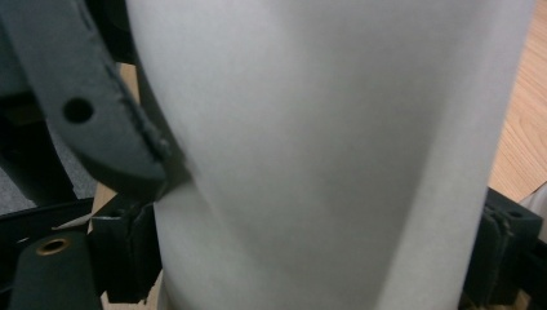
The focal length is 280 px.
**Question:** For this image, determine the depth of the point at (501,246). Reply in plain English.
**Answer:** Around 64 millimetres.

**Question:** For this image, determine the depth of the point at (361,284). Reply in plain English.
**Answer:** Around 56 millimetres.

**Question:** For this image, determine the depth of the point at (26,289). Reply in plain English.
**Answer:** Around 50 millimetres.

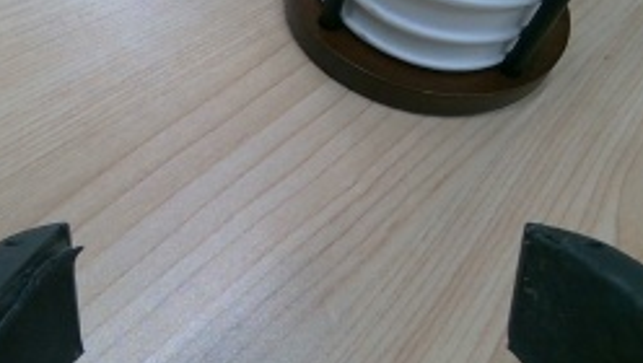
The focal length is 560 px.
**Question:** For this image, determine the depth of the point at (626,156). Reply in plain English.
**Answer:** Around 210 millimetres.

**Question:** For this image, determine the depth of the point at (1,185). Reply in plain English.
**Answer:** Around 158 millimetres.

**Question:** For this image, determine the depth of the point at (151,58). Reply in plain English.
**Answer:** Around 197 millimetres.

